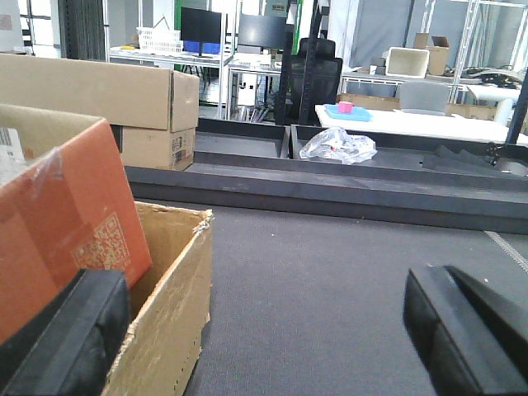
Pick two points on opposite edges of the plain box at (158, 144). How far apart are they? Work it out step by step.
Physical span ≈ 8.8 cm
Opposite edges: (158, 130), (158, 167)
Apparent span = 167 - 130 = 37 px
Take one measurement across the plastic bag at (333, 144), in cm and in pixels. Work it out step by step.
Physical span ≈ 27.4 cm
Opposite edges: (309, 141), (376, 150)
Apparent span = √((376 - 309)² + (150 - 141)²) = 68 px
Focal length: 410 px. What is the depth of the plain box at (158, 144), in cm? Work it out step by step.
Distance = focal length · physical span / apparent span = 410 · 8.8 / 37 = 97.5 cm
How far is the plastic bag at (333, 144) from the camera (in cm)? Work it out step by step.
Distance = focal length · physical span / apparent span = 410 · 27.4 / 68 = 165.2 cm
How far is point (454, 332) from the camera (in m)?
0.081
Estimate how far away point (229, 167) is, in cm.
115.5
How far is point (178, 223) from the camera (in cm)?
47.3
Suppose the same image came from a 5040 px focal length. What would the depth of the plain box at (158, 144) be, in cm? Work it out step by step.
Distance = focal length · physical span / apparent span = 5040 · 8.8 / 37 = 1198.7 cm
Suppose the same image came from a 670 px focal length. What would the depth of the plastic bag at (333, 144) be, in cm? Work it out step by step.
Distance = focal length · physical span / apparent span = 670 · 27.4 / 68 = 270.0 cm
